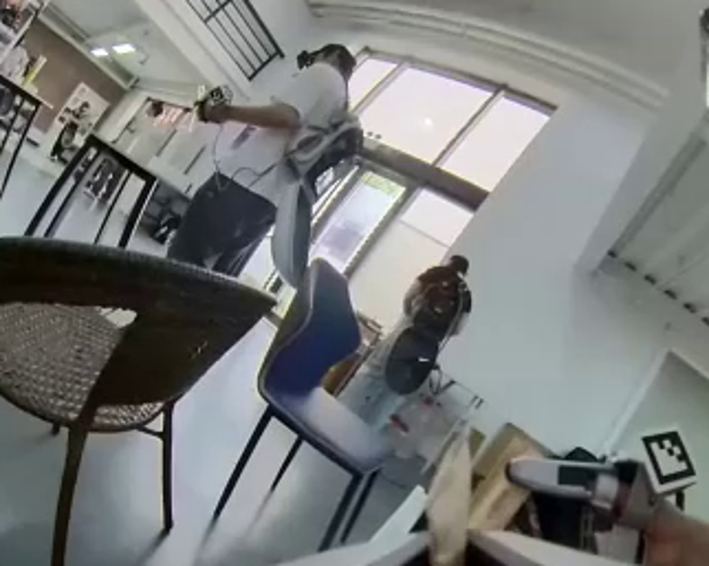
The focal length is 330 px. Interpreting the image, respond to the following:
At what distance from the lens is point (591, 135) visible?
3.132m

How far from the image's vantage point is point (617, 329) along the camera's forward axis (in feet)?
8.025

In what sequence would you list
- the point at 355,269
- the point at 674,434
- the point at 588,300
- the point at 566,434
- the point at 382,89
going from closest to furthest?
the point at 674,434 → the point at 566,434 → the point at 588,300 → the point at 355,269 → the point at 382,89

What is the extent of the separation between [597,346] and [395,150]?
3.319 m

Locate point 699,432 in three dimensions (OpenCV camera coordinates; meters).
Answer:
(3.198, 1.222, 1.820)

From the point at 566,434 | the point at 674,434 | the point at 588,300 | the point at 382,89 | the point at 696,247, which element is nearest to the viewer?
the point at 674,434

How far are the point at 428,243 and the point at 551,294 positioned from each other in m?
1.474

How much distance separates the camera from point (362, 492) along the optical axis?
101.4cm

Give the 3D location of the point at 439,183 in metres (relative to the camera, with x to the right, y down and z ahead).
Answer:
(0.940, -1.183, 3.872)

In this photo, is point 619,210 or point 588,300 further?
point 588,300

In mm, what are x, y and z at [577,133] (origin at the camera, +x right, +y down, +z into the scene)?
(2342, -1839, 3205)

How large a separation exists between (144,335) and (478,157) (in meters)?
4.119

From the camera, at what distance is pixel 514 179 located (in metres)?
3.300

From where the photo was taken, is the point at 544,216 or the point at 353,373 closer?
the point at 353,373

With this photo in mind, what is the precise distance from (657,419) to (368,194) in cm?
410.4

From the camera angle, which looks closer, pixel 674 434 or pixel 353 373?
pixel 674 434

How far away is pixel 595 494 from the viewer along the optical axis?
0.667 feet

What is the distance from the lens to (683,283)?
79.94 inches

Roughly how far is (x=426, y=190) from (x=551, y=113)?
1910 mm

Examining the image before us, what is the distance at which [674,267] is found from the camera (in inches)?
79.69

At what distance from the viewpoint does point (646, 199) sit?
1631mm

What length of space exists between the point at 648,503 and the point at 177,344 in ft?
2.022

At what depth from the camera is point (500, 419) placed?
2557 millimetres
